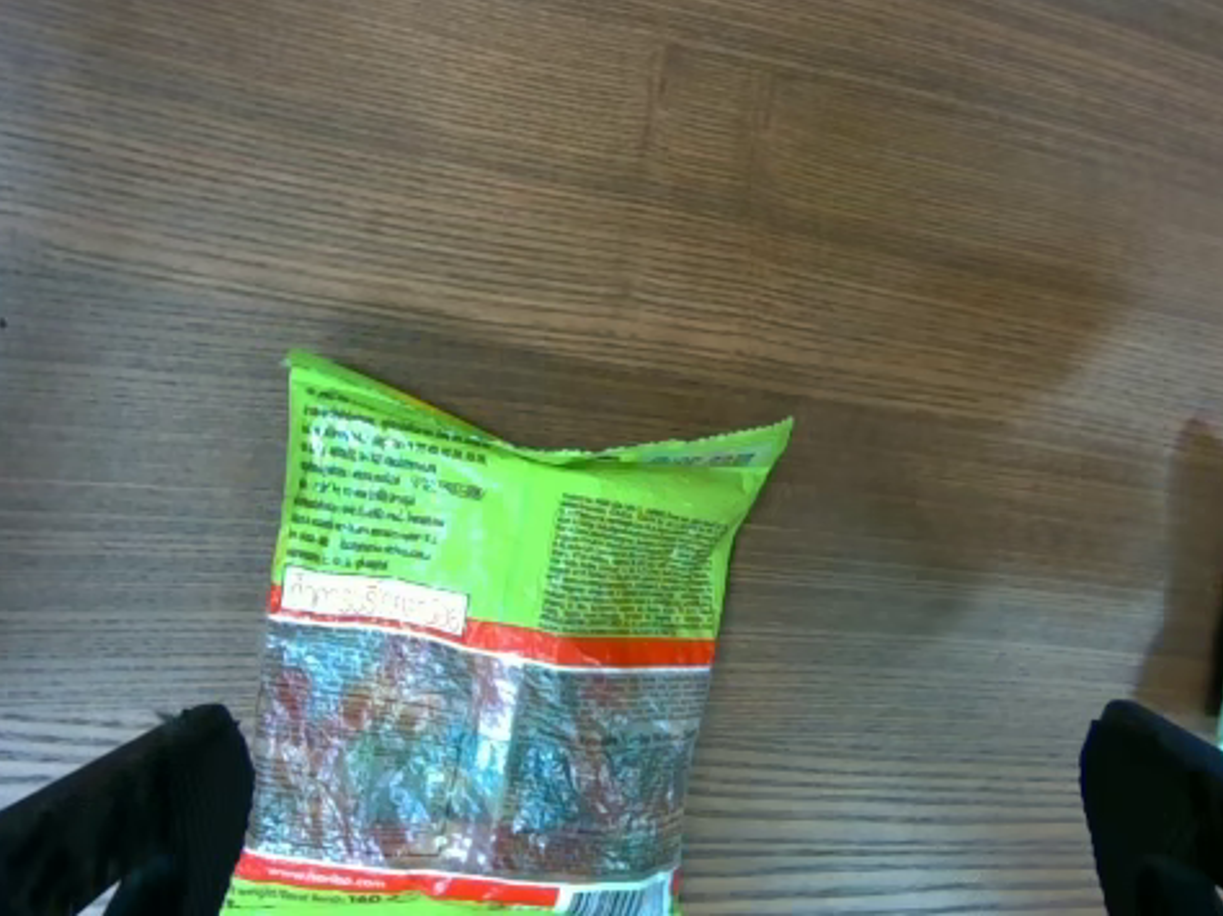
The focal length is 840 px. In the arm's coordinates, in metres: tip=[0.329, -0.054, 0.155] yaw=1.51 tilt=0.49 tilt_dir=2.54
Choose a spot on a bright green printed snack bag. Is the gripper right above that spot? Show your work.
Bright green printed snack bag: at (499, 571)
Where the gripper would land: (529, 557)
Gap right in the image ≈ -0.008 m
Gap up in the image ≈ -0.003 m
Image right, in the arm's axes = (cos(yaw), sin(yaw)) = (cos(1.51), sin(1.51)) = (0.061, 0.998)
Image up, in the arm's axes = (-sin(yaw), cos(yaw)) = (-0.998, 0.061)
Move = gap right · image right + gap up · image up = -0.008 · (0.061, 0.998) + (-0.003) · (-0.998, 0.061) = (0.003, -0.008) m
Goal = tip + move = (0.329, -0.054) + (0.003, -0.008) = (0.332, -0.062) m
Distance to move = √(0.003² + (-0.008)²) = 0.009 m
Lined up (within 0.02 m)? 0.009 < 0.02, so yes
